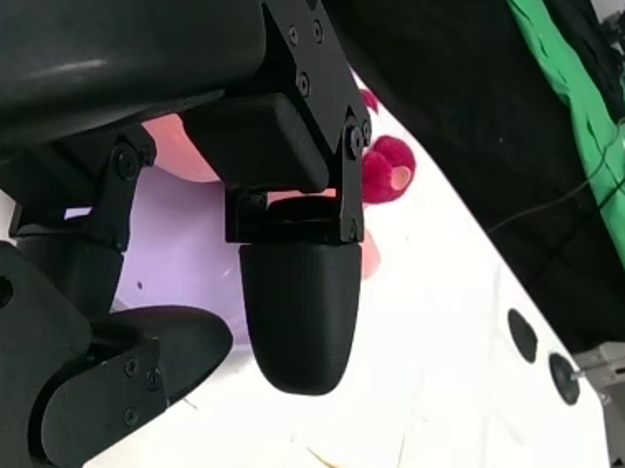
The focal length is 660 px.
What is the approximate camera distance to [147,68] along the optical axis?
0.070m

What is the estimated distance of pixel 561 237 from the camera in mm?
1124

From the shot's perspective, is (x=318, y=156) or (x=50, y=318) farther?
(x=318, y=156)

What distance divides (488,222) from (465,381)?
0.626 metres

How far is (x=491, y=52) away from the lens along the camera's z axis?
3.218ft

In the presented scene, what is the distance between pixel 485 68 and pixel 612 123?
335 mm

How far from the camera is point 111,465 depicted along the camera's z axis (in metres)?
0.249

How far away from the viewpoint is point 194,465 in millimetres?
285

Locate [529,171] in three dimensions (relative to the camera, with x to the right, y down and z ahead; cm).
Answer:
(34.6, -10.0, 106.9)

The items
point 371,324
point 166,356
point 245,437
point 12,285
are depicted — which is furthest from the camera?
point 371,324

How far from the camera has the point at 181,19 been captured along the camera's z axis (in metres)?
0.073

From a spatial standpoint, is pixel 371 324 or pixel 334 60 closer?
pixel 334 60

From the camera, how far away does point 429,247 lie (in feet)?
2.006

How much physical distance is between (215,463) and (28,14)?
0.268 meters

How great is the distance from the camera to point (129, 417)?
0.352 ft

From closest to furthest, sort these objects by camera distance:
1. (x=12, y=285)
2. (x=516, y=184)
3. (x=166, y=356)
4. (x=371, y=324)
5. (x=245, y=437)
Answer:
1. (x=12, y=285)
2. (x=166, y=356)
3. (x=245, y=437)
4. (x=371, y=324)
5. (x=516, y=184)

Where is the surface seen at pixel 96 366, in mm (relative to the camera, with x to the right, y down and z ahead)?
(-33, 20, 98)

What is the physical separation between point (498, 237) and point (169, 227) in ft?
2.996

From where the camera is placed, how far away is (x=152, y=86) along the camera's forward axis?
71mm

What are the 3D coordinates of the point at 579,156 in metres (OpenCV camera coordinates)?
(0.416, -0.121, 1.046)

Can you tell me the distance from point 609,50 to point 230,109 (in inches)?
60.76

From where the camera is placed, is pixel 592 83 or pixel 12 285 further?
pixel 592 83

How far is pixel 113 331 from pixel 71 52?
60 mm
